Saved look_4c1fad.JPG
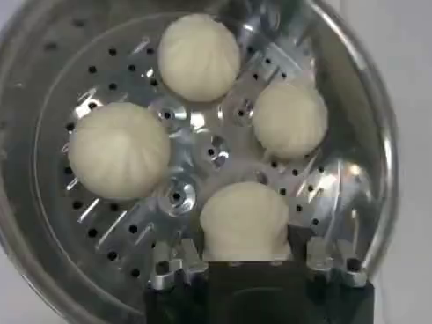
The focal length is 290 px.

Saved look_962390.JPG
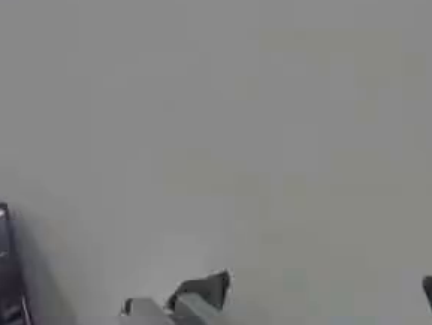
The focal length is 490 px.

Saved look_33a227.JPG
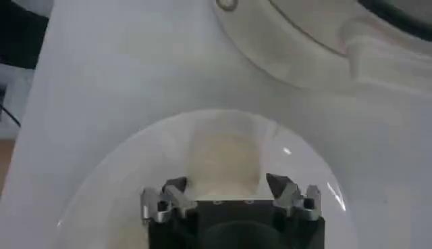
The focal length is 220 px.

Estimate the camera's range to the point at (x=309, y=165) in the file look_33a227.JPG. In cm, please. 24.7
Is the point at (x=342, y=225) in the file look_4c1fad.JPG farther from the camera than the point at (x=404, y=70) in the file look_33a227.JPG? Yes
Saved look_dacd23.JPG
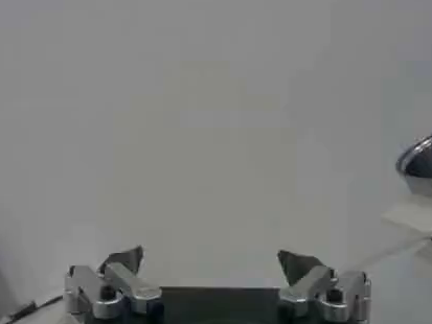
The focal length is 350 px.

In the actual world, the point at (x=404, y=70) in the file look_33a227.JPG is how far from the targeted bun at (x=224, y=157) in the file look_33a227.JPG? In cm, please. 16.2
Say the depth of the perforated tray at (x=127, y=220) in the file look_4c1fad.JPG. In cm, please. 23.2
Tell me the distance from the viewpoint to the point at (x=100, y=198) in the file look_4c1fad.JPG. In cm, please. 23.1
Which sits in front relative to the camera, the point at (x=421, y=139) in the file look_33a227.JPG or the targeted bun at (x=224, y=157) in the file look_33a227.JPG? targeted bun at (x=224, y=157) in the file look_33a227.JPG
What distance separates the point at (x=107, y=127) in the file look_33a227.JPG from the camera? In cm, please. 22.3
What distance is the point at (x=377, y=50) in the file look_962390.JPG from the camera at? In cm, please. 59.7
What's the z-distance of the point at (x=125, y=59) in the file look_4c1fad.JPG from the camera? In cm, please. 26.3
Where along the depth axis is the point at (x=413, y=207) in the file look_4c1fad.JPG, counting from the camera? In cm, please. 37.0
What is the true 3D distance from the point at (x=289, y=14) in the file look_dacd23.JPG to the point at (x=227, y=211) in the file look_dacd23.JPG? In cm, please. 37.7
